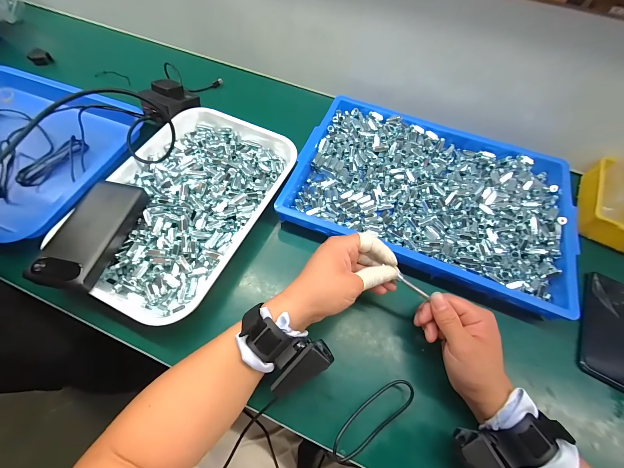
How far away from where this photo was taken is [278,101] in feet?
2.097

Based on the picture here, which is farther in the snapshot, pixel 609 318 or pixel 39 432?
pixel 39 432

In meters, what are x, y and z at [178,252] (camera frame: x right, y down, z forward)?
(-0.182, 0.025, 0.378)

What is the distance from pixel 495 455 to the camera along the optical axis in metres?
0.272

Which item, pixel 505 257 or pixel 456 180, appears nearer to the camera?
pixel 505 257

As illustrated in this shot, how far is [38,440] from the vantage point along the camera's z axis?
0.931m

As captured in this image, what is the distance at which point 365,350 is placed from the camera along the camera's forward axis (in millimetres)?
362

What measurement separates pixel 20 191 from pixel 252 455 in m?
0.558

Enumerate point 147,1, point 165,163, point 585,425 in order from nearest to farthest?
point 585,425
point 165,163
point 147,1

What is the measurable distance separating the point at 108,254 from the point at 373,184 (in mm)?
402

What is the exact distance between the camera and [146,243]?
385 mm

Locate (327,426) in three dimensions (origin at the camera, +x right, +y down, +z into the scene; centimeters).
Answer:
(1.8, 22.1, 31.8)

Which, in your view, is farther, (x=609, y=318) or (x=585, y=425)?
(x=609, y=318)

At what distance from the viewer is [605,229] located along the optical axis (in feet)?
1.449

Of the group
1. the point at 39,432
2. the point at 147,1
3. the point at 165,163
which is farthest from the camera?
the point at 39,432

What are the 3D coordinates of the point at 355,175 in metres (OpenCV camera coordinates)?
(0.075, -0.101, 0.480)

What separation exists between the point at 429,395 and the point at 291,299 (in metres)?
0.216

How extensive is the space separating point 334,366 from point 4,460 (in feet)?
4.161

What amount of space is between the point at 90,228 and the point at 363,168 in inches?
16.19

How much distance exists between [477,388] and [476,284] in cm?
14.1

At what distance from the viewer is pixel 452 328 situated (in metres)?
0.297

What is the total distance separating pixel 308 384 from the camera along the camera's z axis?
1.114 ft

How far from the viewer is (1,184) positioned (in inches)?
17.32
